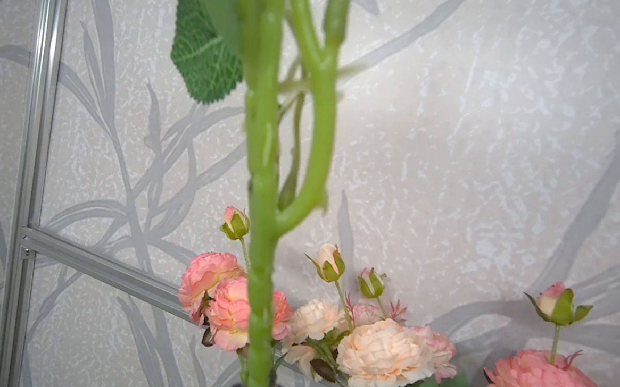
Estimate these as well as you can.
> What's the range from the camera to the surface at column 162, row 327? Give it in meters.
Roughly 0.562 meters.
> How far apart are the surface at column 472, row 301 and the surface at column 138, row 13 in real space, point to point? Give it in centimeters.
About 62.0 centimeters.
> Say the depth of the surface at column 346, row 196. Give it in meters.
The surface at column 346, row 196 sits about 0.486 meters away.
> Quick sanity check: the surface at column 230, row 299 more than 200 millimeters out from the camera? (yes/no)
Yes
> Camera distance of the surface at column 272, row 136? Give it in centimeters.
The camera is 7.0 centimeters from the surface at column 272, row 136.
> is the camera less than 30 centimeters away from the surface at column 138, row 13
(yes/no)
No
